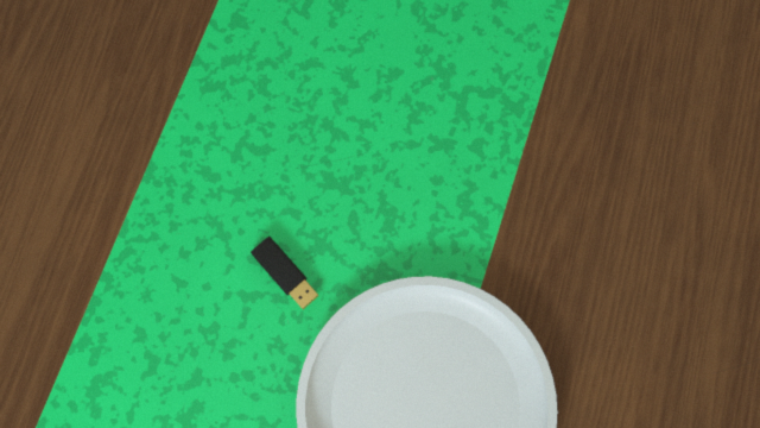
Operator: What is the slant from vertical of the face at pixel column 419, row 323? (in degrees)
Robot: 90 degrees.
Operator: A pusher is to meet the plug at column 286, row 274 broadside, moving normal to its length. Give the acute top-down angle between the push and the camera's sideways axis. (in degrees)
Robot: 39 degrees.
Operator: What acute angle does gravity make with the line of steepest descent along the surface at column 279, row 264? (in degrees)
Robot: 90 degrees.
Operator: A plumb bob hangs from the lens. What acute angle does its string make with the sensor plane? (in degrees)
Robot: 76 degrees.
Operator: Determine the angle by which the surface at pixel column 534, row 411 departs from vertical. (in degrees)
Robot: 63 degrees.
